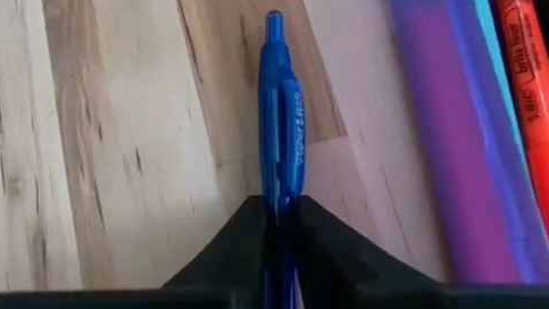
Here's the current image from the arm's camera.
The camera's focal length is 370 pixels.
Work out whether pixel (242,248) or pixel (358,175) is the more distant one.

pixel (358,175)

Quick one: depth of pixel (246,252)?

70 millimeters

What's the distance between the purple case at (444,115) and pixel (7,147)?

120 millimeters

Could you work out the distance between pixel (19,60) and pixel (90,184)?

41 millimeters

So how far away from us is the purple case at (444,115) in this picture?

106 millimeters

How much distance separates the camera from pixel (19,60)?

97 millimeters

Find the distance between pixel (7,147) and the camera.

93 millimeters

Is the separation between pixel (284,91) and the camera under 60 millimeters?

no

